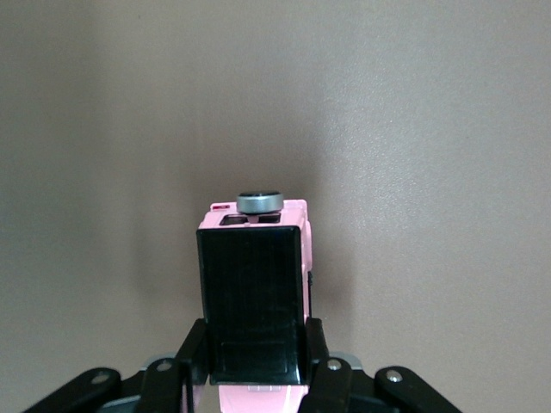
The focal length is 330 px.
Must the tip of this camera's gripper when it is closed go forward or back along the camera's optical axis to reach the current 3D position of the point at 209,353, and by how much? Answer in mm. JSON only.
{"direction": "back", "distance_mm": 18}

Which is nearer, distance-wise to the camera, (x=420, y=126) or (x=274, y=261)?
(x=274, y=261)

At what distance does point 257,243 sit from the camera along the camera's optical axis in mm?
129

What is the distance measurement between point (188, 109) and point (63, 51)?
0.246 ft

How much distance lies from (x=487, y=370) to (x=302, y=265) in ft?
0.438

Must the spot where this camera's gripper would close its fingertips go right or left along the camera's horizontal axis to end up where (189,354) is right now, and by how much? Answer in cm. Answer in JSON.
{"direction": "left", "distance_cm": 2.3}

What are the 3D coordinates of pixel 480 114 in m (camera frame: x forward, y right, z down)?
(0.165, 0.101, -0.048)

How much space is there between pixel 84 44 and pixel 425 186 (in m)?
0.194

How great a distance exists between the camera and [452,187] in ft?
0.560

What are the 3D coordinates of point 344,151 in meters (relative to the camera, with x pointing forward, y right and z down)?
(0.173, 0.034, -0.030)

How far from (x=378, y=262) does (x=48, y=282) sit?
192 mm

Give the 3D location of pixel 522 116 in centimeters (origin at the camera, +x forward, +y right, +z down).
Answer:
(16.3, 12.0, -4.6)

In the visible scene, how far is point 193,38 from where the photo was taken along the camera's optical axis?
0.559 feet

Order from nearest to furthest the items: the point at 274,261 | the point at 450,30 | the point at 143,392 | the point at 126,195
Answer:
the point at 143,392, the point at 274,261, the point at 450,30, the point at 126,195

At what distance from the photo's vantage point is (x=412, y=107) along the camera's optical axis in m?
0.167

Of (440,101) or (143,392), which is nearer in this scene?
(143,392)

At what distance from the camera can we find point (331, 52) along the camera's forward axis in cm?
16.6

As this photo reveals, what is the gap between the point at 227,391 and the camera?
0.147 metres

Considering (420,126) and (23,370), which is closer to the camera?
(420,126)

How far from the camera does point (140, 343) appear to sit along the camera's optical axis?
197mm

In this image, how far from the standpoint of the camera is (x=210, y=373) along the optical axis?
13.9cm

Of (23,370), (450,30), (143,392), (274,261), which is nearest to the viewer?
(143,392)

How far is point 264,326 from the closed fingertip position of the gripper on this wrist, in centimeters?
3.5

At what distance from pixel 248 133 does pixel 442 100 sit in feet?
0.325

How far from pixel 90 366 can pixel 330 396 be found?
6.87 inches

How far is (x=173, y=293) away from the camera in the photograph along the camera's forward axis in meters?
0.191

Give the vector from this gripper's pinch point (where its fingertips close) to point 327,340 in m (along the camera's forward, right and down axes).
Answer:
(0.024, 0.038, 0.011)
